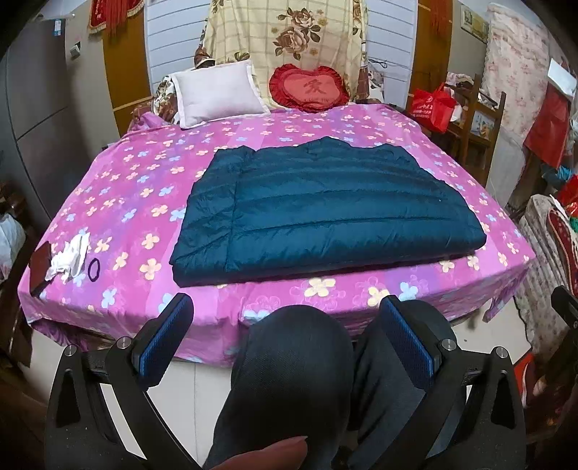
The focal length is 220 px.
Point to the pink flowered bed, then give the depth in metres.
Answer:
[138,187], 0.489 metres

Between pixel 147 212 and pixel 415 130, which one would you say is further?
pixel 415 130

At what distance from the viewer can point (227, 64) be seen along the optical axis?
0.862 m

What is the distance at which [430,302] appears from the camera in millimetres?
316

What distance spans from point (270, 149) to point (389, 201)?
294 mm

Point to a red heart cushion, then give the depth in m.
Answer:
(310, 87), 1.041 m

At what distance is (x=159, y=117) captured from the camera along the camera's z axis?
846 mm

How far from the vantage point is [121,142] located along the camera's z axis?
0.665m

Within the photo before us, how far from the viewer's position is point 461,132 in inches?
37.56

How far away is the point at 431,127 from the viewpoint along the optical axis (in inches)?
41.58

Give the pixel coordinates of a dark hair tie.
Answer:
(94, 269)

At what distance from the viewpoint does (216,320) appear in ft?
0.884

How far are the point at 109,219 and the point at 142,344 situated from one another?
503mm

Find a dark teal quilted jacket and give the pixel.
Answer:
[326,206]

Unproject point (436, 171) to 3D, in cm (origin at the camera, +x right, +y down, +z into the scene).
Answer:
(49.8, -21.5, 59.1)

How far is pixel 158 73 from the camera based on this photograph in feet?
3.113

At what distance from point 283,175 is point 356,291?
0.709ft

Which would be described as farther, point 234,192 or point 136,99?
point 136,99

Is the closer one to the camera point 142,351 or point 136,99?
point 142,351

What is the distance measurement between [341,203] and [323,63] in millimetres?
1225

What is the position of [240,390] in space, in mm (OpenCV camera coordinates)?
(-45, 150, 176)

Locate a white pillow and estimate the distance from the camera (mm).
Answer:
(216,92), 835 mm
